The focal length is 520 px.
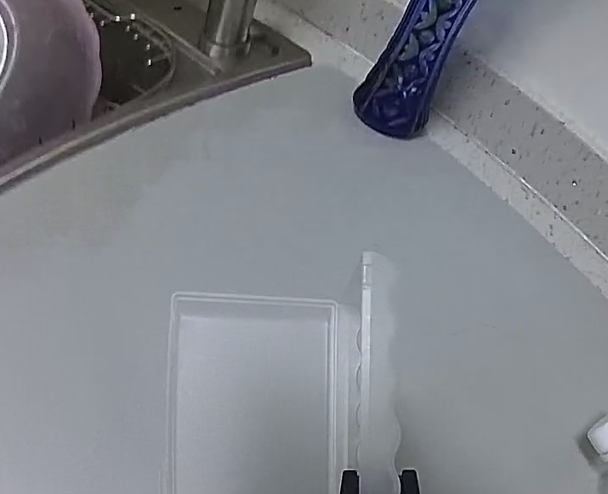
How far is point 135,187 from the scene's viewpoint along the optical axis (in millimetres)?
280

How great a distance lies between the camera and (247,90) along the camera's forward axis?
36.2cm

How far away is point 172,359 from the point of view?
0.220 meters

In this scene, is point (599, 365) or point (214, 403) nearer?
point (214, 403)

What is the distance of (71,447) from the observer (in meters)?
0.185

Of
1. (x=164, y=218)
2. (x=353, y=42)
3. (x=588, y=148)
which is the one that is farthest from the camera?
(x=353, y=42)

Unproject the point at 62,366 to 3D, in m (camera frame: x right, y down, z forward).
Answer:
(-0.106, 0.046, 0.206)

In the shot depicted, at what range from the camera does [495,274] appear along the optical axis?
301 mm

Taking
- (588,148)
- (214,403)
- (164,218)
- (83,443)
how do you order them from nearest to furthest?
(83,443) < (214,403) < (164,218) < (588,148)

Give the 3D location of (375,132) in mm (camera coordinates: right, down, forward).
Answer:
(48, -82, 362)

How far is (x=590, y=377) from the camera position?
268 millimetres

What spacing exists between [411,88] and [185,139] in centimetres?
14.9

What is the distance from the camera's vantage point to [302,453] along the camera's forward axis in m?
0.205

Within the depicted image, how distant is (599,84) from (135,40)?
0.349 m

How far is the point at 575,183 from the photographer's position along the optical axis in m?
0.337

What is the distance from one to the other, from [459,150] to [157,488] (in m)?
0.307

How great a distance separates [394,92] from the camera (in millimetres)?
340

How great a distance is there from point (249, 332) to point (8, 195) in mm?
159

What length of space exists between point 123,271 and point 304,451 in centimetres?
12.0

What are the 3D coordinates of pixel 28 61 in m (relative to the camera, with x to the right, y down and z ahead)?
(-0.177, -0.126, 0.288)

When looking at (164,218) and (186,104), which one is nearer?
(164,218)

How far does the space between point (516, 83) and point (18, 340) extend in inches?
13.64

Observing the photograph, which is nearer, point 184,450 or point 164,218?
point 184,450
